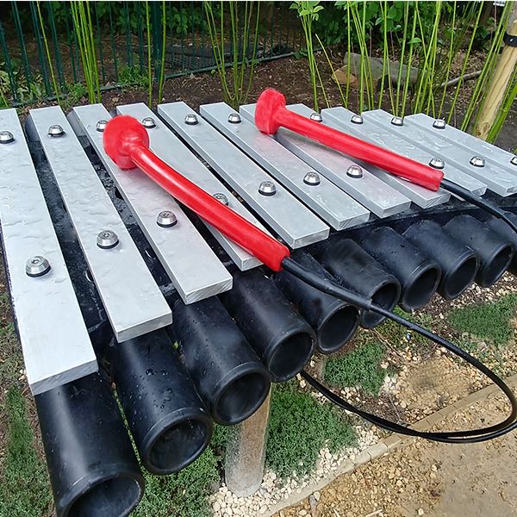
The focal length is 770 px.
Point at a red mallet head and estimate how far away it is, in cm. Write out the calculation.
Pixel: (124, 140)
Edge pixels: (120, 167), (127, 115)
Size in pixels = √((127 - 120)² + (167 - 115)²) = 52 px
True size ≈ 6.8 cm
Depth = focal length · true size / size in pixels = 770 · 6.8 / 52 = 100.7 cm
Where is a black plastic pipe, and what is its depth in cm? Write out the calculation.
Pixel: (158, 401)
Edge pixels: (134, 338), (183, 467)
Size in pixels = √((183 - 134)² + (467 - 338)²) = 138 px
True size ≈ 14.8 cm
Depth = focal length · true size / size in pixels = 770 · 14.8 / 138 = 82.6 cm
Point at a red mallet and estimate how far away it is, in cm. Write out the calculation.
Pixel: (341, 141)
Edge pixels: (257, 105), (439, 183)
Size in pixels = √((439 - 257)² + (183 - 105)²) = 198 px
True size ≈ 28.0 cm
Depth = focal length · true size / size in pixels = 770 · 28.0 / 198 = 108.9 cm
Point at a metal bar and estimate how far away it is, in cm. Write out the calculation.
Pixel: (99, 228)
Edge pixels: (40, 108), (147, 332)
Size in pixels = √((147 - 40)² + (332 - 108)²) = 248 px
True size ≈ 29.0 cm
Depth = focal length · true size / size in pixels = 770 · 29.0 / 248 = 90.0 cm
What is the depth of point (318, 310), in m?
0.909
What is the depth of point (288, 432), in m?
1.468
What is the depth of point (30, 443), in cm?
141.2
